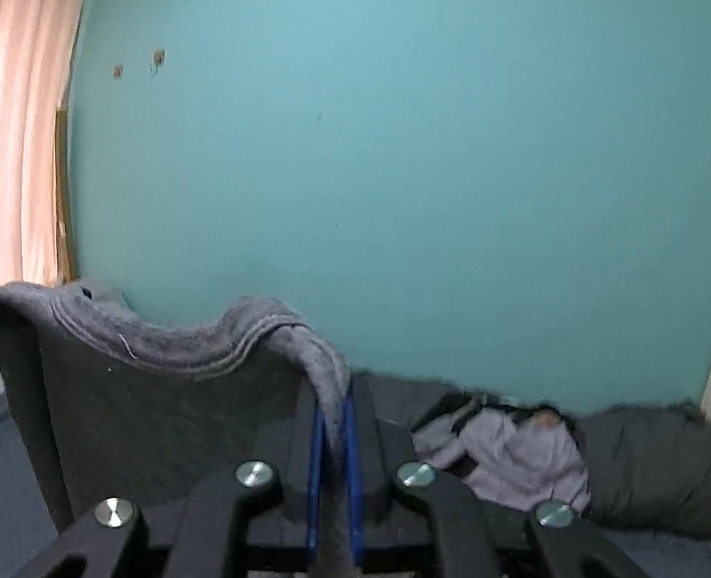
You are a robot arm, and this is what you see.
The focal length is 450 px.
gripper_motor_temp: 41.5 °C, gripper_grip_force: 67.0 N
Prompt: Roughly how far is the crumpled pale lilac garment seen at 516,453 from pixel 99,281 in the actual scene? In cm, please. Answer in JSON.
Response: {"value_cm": 188.1}

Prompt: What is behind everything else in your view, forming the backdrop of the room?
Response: A plain teal wall

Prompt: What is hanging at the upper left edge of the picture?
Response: A pinkish curtain

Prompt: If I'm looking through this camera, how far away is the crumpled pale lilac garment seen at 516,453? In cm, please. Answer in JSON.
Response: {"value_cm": 93.4}

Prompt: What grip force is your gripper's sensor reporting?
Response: 67.0 N

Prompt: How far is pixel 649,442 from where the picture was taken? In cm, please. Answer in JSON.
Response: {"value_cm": 91.2}

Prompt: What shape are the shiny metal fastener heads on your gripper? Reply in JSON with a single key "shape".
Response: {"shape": "round"}

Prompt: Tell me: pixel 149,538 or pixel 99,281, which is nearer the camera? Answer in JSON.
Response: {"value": "pixel 149,538"}

